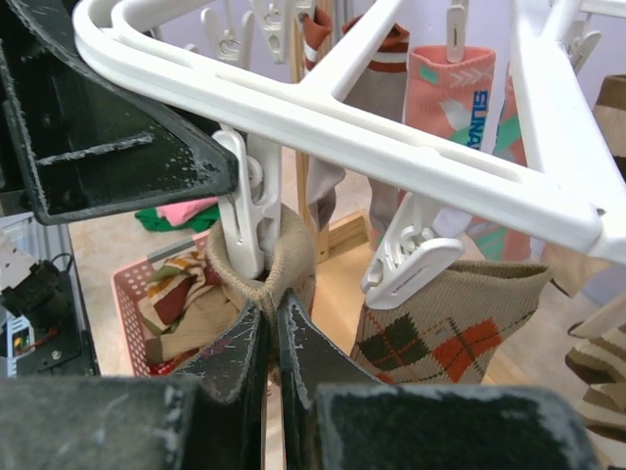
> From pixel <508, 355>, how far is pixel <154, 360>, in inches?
They're about 20.0 inches apart.
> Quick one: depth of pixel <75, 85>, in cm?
Estimated at 15.1 centimetres.
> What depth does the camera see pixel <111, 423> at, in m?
It's 0.030 metres away.
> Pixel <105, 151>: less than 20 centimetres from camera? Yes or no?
Yes.
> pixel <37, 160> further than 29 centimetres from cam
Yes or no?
No.
